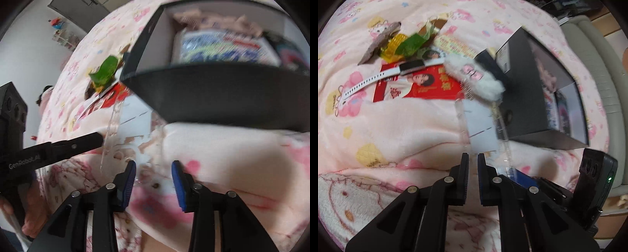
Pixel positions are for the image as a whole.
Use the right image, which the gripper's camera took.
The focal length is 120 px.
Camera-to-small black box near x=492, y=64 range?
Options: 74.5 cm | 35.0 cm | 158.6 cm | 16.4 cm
16.4 cm
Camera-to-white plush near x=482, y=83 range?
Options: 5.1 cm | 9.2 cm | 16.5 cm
16.5 cm
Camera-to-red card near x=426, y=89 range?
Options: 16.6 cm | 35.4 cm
16.6 cm
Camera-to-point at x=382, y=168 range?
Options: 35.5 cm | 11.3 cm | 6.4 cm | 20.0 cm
11.3 cm
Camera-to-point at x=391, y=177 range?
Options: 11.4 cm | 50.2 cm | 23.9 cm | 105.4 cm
11.4 cm
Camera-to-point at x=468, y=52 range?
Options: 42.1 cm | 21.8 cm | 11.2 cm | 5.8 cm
21.8 cm
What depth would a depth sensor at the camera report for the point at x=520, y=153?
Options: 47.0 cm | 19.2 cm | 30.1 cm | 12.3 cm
19.2 cm
